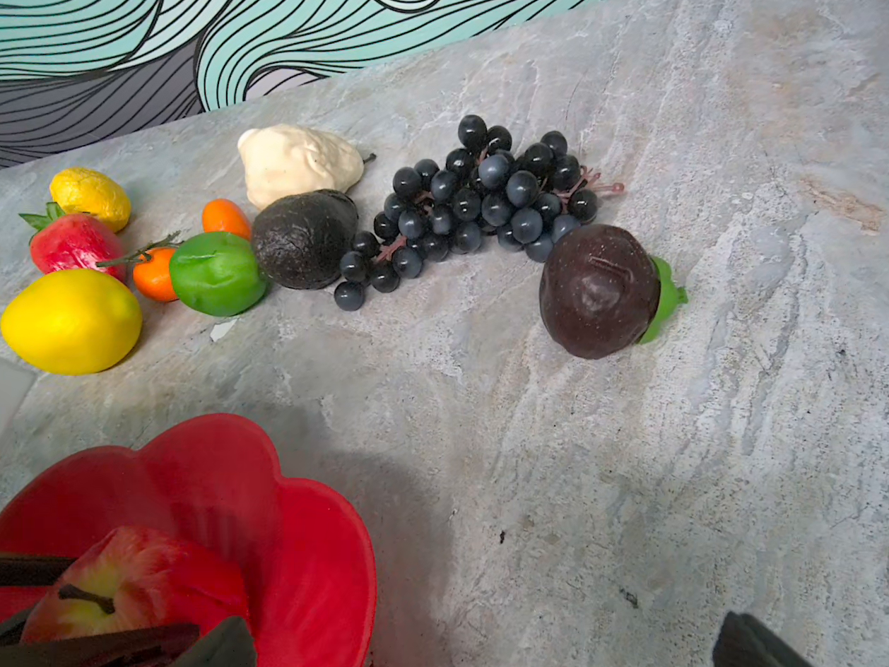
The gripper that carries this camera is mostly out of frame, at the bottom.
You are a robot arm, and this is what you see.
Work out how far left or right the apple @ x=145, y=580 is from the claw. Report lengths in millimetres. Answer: Left: 126 millimetres.
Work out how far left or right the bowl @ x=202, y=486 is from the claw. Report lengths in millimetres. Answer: Left: 138 millimetres.
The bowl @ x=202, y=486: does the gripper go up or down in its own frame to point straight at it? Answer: Down.
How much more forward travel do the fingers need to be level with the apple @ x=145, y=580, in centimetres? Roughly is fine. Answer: ~7 centimetres.
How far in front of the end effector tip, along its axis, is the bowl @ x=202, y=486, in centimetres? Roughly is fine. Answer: ~13 centimetres.
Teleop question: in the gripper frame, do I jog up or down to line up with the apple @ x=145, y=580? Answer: Down.
